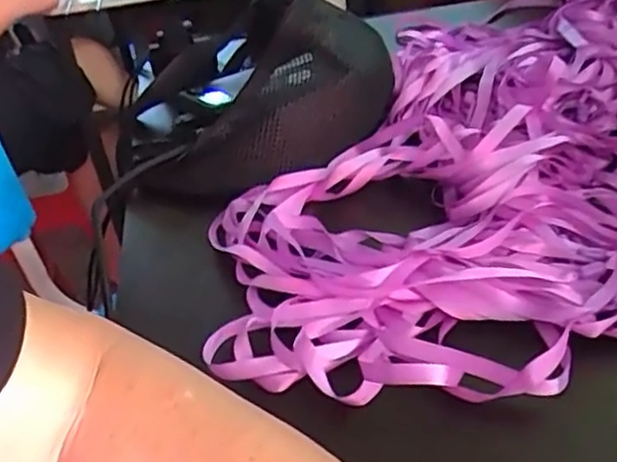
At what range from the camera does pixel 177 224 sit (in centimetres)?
55.7

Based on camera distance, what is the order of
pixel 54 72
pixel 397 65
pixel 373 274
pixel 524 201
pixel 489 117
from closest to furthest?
pixel 373 274, pixel 524 201, pixel 489 117, pixel 397 65, pixel 54 72

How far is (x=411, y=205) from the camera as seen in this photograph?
50.2 cm

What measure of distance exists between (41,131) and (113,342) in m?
1.12

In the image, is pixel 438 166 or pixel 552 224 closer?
pixel 552 224

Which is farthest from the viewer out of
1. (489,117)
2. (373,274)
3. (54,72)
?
(54,72)

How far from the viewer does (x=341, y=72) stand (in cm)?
55.2

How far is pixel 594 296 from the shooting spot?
0.38 meters

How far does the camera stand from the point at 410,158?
1.697ft

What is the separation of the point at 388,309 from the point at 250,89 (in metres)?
0.24

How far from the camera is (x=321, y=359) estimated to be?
1.207 ft

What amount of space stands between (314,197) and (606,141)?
222mm

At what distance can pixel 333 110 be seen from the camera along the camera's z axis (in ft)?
1.78

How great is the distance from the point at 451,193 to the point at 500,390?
0.635 feet

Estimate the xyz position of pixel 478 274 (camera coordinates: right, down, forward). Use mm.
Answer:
(97, 25, 391)

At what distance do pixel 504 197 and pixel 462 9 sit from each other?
472mm

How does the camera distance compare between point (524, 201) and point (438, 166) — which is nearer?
point (524, 201)

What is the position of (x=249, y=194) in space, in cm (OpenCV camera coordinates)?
(-4.4, -2.7, 51.3)

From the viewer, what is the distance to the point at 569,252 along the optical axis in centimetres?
40.6

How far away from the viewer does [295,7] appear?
24.80 inches

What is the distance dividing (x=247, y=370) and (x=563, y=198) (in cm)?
23.5

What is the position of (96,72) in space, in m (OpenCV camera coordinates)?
(-0.422, -0.318, 1.380)

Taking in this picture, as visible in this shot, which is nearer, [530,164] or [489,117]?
[530,164]
